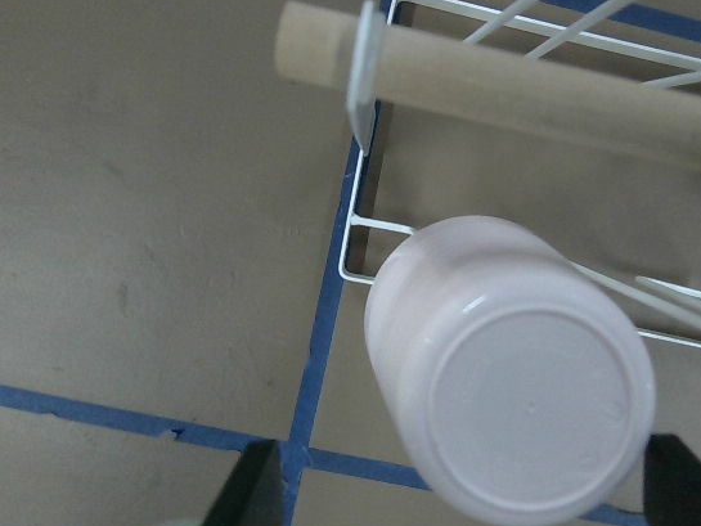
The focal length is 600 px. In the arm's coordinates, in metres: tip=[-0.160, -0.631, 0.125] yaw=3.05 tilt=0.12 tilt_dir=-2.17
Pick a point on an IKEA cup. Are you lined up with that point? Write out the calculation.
IKEA cup: at (515, 423)
Going straight down, the gripper lands at: (458, 450)
Offset right in the image: about 0.007 m
Offset up in the image: about 0.018 m
Image right, in the arm's axes = (cos(yaw), sin(yaw)) = (cos(3.05), sin(3.05)) = (-0.996, 0.091)
Image up, in the arm's axes = (-sin(yaw), cos(yaw)) = (-0.091, -0.996)
Move = offset right * image right + offset up * image up = 0.007 * (-0.996, 0.091) + 0.018 * (-0.091, -0.996) = (-0.009, -0.017) m
New position = tip + move = (-0.160, -0.631) + (-0.009, -0.017) = (-0.169, -0.648) m
Distance to move = sqrt((-0.009)^2 + (-0.017)^2) = 0.019 m
Lined up (within 0.02 m)? 0.019 < 0.02, so yes
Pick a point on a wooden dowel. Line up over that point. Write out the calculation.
Wooden dowel: at (540, 86)
Going straight down, the gripper lands at: (458, 450)
Offset right in the image: about 0.009 m
Offset up in the image: about 0.083 m
Image right, in the arm's axes = (cos(yaw), sin(yaw)) = (cos(3.05), sin(3.05)) = (-0.996, 0.091)
Image up, in the arm's axes = (-sin(yaw), cos(yaw)) = (-0.091, -0.996)
Move = offset right * image right + offset up * image up = 0.009 * (-0.996, 0.091) + 0.083 * (-0.091, -0.996) = (-0.017, -0.082) m
New position = tip + move = (-0.160, -0.631) + (-0.017, -0.082) = (-0.177, -0.713) m
Distance to move = sqrt((-0.017)^2 + (-0.082)^2) = 0.084 m
Lined up before moving (within 0.02 m)? 0.084 >= 0.02, so no
